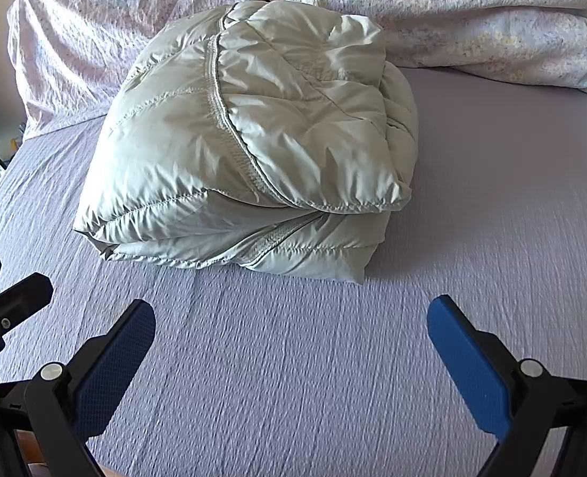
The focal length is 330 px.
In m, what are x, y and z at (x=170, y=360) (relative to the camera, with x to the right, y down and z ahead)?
(-0.107, 0.109, 0.261)

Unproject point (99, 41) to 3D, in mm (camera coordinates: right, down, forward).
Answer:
(-317, -310, 390)

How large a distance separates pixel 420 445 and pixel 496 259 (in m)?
0.173

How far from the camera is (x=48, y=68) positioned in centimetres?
43.0

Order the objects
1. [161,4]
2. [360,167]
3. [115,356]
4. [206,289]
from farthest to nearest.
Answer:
[161,4] → [206,289] → [360,167] → [115,356]

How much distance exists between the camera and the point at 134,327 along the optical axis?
0.092 metres

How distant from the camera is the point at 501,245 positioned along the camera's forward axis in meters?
0.261

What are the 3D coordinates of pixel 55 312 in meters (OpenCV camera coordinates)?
(-0.272, 0.093, 0.299)

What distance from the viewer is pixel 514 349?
21.6cm

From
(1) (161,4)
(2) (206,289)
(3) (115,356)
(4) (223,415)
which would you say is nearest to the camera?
(3) (115,356)

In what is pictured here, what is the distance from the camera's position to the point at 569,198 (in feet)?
0.871

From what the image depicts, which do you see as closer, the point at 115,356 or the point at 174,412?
the point at 115,356

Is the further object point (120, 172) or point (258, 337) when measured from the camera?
point (258, 337)

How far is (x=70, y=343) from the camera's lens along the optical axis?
0.278m

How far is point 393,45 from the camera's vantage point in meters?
0.380

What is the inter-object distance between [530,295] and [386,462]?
0.186 m

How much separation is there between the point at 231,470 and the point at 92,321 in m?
0.202

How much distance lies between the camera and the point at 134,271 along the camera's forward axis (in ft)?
1.019

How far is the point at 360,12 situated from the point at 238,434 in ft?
1.581

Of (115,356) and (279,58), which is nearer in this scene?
(115,356)

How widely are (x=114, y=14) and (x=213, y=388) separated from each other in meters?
0.520

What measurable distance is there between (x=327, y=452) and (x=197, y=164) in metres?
0.227

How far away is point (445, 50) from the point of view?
36.8 centimetres
